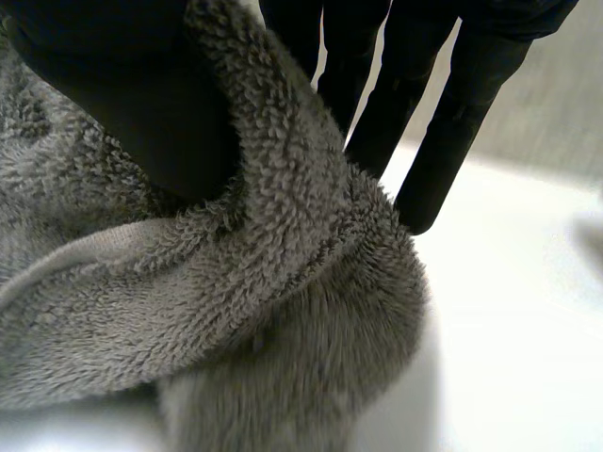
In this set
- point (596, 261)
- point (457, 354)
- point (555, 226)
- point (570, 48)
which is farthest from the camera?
point (570, 48)

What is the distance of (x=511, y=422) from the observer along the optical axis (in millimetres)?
168

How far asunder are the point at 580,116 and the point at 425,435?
1.901ft

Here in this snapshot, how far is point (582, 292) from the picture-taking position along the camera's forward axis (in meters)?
0.279

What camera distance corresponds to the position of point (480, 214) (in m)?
0.392

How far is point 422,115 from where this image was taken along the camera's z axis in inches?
23.75

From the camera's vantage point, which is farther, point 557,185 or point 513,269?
point 557,185

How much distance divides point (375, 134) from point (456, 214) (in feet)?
0.940

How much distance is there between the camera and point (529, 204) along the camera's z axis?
44.6 centimetres

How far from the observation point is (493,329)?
224 millimetres

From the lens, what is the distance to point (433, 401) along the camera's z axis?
0.563ft

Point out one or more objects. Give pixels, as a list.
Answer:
- cloth (236, 312)

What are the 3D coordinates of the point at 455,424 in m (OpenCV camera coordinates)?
(0.070, 0.089, 0.163)

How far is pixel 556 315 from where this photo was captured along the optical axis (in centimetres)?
24.6

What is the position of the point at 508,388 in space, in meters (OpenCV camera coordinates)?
(0.106, 0.083, 0.185)

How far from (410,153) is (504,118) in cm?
15.0

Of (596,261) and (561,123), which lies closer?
(596,261)

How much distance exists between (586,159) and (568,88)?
113 millimetres
